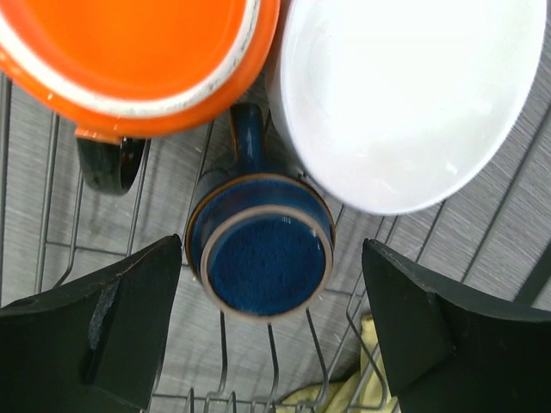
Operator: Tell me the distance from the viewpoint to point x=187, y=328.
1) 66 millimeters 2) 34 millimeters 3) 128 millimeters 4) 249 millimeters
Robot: 4
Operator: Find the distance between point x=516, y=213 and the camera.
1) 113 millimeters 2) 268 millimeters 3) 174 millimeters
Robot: 2
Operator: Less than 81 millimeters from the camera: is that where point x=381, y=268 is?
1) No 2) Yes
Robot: 1
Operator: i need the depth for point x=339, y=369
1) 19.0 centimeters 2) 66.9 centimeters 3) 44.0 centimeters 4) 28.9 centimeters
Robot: 4
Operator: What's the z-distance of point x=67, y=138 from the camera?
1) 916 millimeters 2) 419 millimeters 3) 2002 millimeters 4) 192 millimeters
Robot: 4
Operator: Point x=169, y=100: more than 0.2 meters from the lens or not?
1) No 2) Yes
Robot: 1
